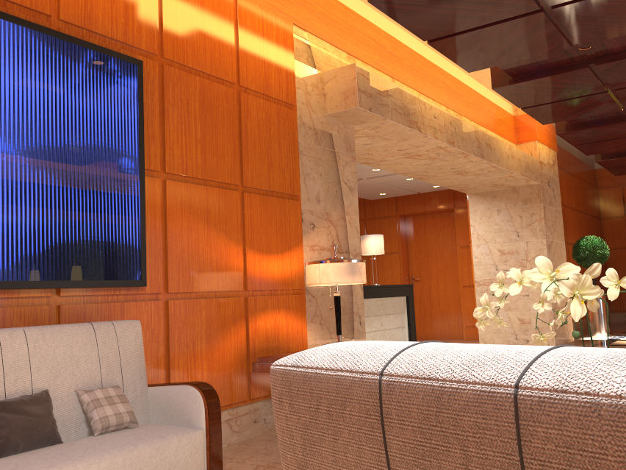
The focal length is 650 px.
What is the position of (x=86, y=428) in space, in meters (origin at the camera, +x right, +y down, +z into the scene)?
(-1.13, 0.96, 3.27)

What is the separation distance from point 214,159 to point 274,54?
1295 mm

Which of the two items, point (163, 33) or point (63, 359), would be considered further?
point (163, 33)

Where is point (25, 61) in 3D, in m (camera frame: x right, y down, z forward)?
(-1.55, -0.94, 3.50)

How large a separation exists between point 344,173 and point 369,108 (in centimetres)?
68

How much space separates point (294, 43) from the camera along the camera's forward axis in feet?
19.2

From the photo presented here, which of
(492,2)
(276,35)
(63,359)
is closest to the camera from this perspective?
(63,359)

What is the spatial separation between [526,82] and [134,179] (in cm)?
494

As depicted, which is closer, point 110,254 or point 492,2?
point 110,254

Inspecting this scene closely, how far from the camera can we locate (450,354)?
56 centimetres

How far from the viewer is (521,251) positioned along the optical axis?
11187mm

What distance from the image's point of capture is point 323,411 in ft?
2.16

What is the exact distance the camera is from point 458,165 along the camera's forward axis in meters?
9.06

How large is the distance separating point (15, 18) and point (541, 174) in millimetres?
9447

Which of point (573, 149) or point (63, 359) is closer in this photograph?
point (63, 359)

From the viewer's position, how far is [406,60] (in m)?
7.80

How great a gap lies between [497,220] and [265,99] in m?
7.14

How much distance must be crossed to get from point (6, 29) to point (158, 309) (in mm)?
1850

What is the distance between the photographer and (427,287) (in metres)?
14.0

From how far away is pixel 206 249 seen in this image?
15.1 ft

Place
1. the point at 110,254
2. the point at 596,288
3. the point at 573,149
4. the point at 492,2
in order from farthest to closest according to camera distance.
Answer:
the point at 573,149 → the point at 492,2 → the point at 110,254 → the point at 596,288

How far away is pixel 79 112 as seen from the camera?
148 inches

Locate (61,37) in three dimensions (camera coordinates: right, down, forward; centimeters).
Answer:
(-143, -113, 369)
